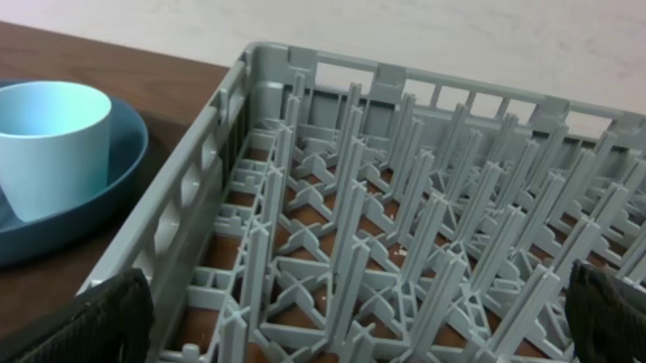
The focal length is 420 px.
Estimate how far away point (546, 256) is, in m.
0.38
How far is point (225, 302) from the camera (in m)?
0.26
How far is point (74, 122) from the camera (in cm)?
29.7
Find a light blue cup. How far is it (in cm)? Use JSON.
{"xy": [38, 120], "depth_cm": 29.2}
